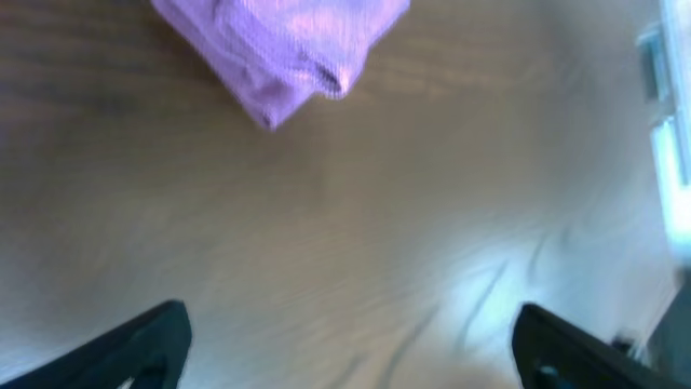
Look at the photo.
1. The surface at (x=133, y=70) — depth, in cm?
17.8cm
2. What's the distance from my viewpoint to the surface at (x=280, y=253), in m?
0.217m
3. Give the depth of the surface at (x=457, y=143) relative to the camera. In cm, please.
33.0cm
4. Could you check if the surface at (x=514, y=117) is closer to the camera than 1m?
yep
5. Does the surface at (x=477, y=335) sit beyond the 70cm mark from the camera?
nope
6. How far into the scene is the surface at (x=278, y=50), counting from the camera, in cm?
18.5cm
